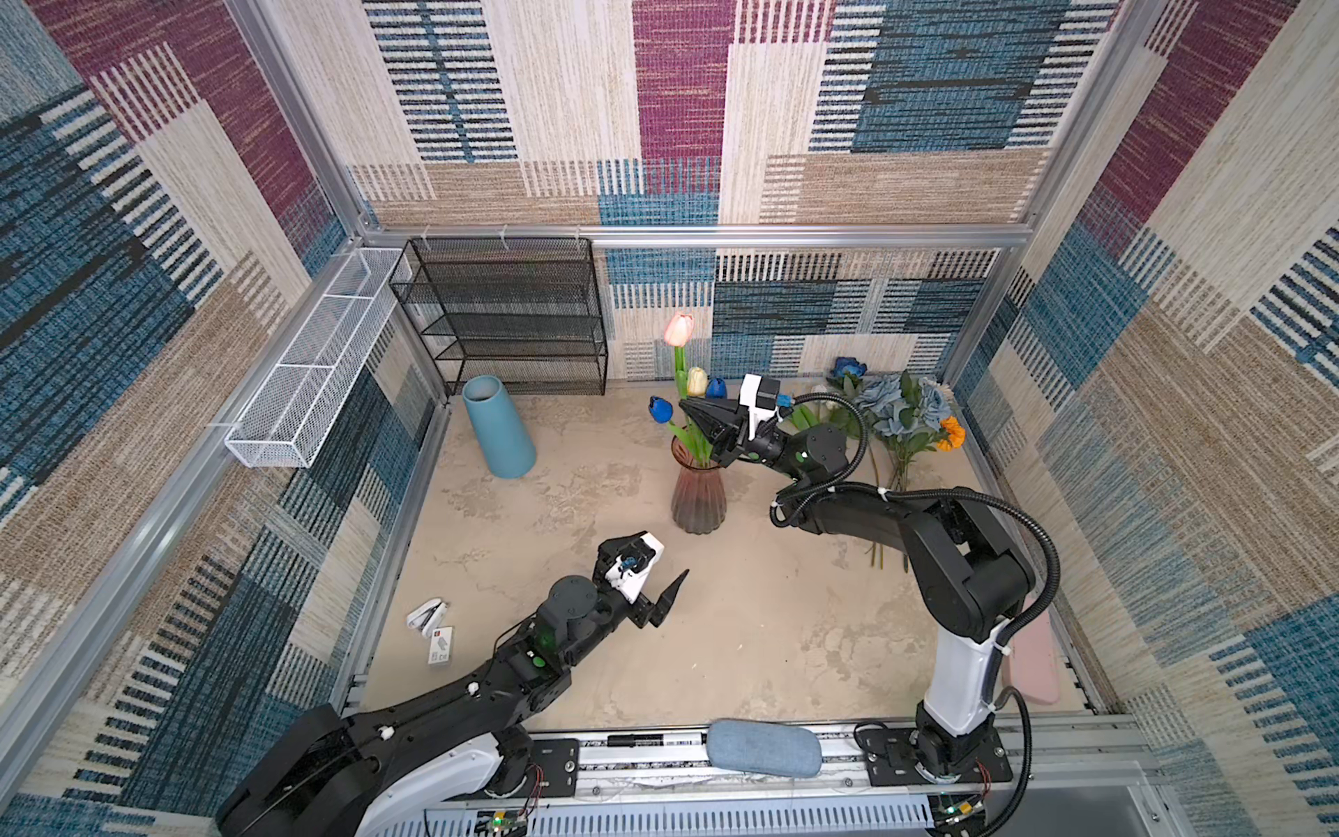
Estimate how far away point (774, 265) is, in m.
1.06
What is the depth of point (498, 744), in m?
0.63
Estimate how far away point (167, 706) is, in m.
0.58
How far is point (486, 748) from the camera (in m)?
0.61
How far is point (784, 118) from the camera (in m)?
0.84
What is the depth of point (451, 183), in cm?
89.8
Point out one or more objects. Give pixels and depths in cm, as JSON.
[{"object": "blue-grey oval pad", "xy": [741, 745], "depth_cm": 73.9}, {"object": "black wire shelf rack", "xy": [524, 313], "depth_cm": 112.2}, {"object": "small white paper tags", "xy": [427, 619], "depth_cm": 86.0}, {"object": "orange artificial flower", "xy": [957, 434], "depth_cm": 109.7}, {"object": "white wire mesh basket", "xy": [279, 425], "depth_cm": 70.8}, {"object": "teal cylindrical vase", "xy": [508, 451], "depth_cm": 104.9}]
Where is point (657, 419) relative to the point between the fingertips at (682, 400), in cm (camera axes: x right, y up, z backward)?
-3.7, -2.5, -6.6
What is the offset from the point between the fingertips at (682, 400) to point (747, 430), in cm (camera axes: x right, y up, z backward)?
8.9, -4.2, 2.3
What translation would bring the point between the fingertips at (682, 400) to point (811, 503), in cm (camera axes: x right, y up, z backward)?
17.4, -14.1, 3.5
